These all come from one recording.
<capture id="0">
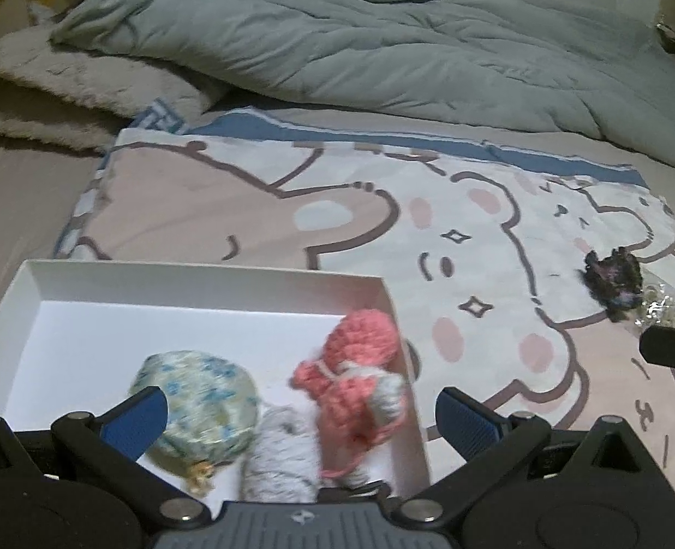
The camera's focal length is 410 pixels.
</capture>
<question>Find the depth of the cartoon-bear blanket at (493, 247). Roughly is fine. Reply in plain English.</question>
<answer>Roughly 45 cm from the viewpoint.</answer>
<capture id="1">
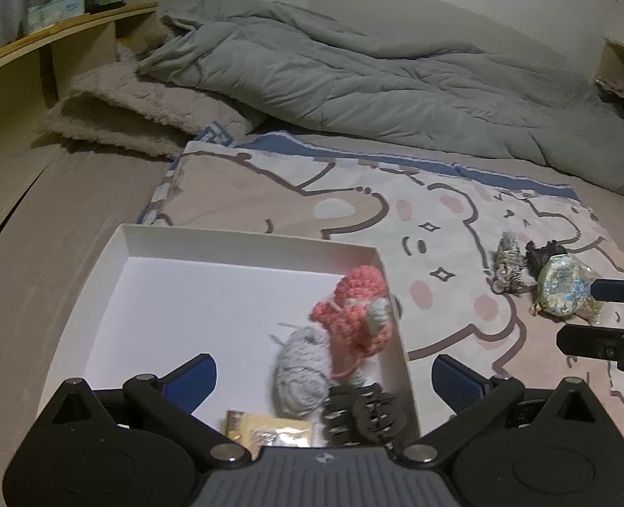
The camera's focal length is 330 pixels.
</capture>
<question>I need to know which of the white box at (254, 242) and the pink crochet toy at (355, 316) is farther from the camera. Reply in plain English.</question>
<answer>I'd go with the white box.</answer>
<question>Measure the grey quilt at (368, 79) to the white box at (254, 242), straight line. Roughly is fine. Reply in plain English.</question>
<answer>Around 58 cm.</answer>
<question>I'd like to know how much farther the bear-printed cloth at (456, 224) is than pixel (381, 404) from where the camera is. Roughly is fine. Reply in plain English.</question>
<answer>by 27 cm</answer>
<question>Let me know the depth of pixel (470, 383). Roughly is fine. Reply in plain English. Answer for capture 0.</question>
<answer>It's roughly 33 cm from the lens.</answer>
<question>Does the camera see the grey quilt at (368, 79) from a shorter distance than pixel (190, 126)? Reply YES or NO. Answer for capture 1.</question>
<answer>NO</answer>
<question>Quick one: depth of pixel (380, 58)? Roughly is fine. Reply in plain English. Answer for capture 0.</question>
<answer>Somewhere near 64 cm.</answer>
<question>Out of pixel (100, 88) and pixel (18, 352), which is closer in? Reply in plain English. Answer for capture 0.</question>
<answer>Should be pixel (18, 352).</answer>
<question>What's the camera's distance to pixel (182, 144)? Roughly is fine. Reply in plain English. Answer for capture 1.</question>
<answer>60 cm, roughly.</answer>
